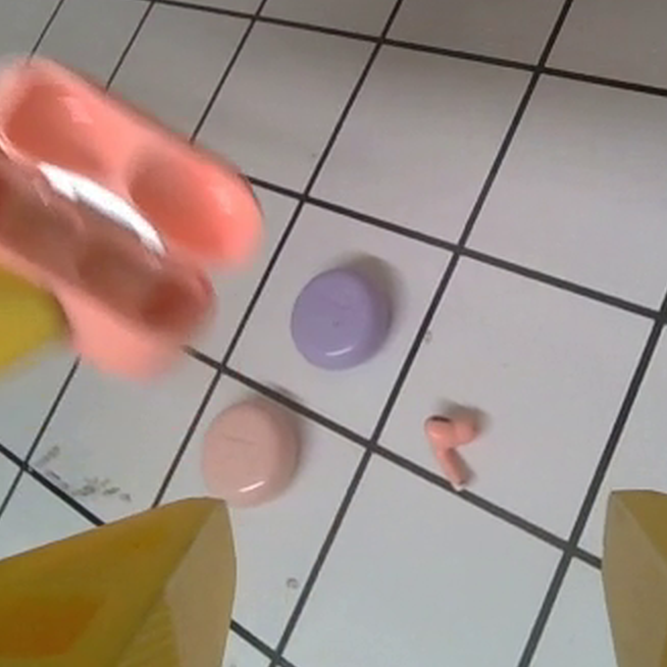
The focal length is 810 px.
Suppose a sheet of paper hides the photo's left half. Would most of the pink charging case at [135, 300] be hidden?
yes
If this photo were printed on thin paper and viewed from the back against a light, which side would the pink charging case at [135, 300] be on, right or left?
right
